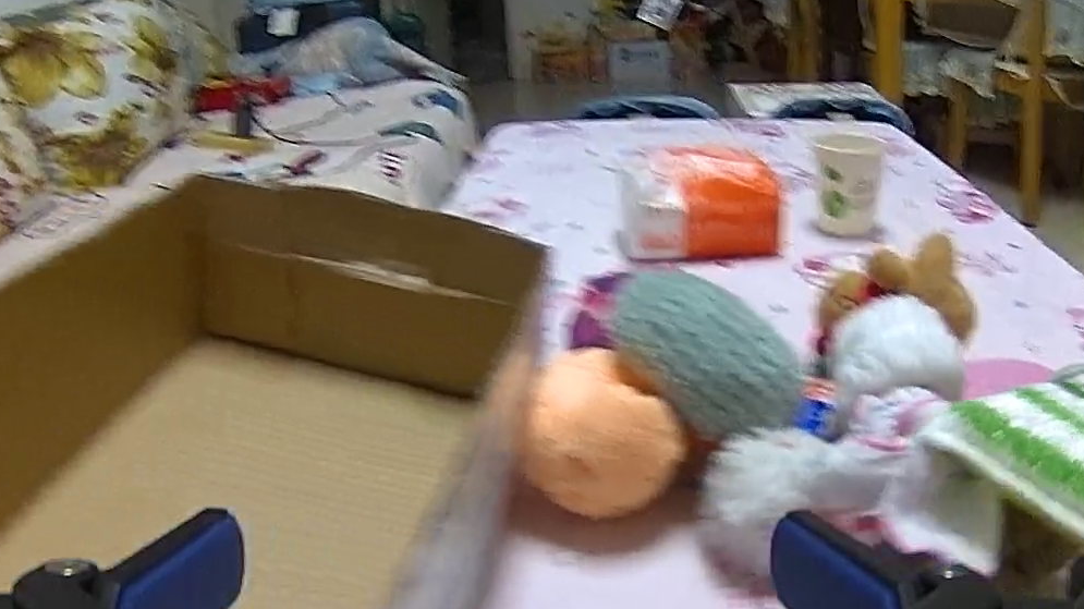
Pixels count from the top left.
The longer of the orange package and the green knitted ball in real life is the orange package.
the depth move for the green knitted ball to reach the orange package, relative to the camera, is farther
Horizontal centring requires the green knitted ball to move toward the left.
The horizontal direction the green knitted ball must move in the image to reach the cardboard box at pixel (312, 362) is left.
